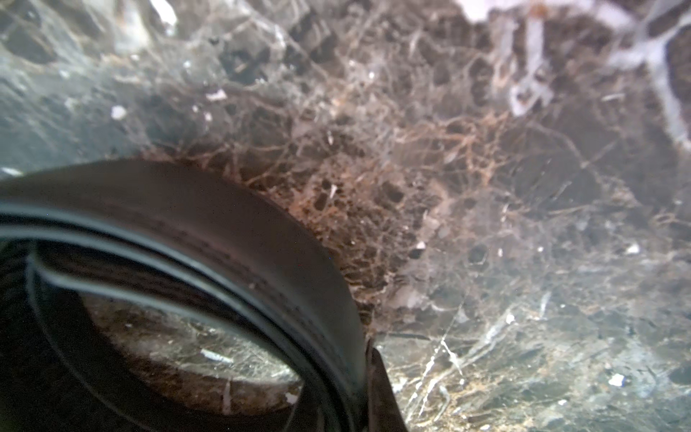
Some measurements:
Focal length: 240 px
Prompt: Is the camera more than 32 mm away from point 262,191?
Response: yes

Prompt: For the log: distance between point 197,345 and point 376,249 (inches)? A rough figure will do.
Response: Close to 3 in.

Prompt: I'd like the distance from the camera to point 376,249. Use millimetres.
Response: About 84 mm from the camera.

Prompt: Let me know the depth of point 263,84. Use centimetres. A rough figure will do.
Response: Looks like 6 cm.

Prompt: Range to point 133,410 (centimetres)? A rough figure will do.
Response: Estimated at 11 cm.

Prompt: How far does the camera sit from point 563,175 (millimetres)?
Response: That's 74 mm.

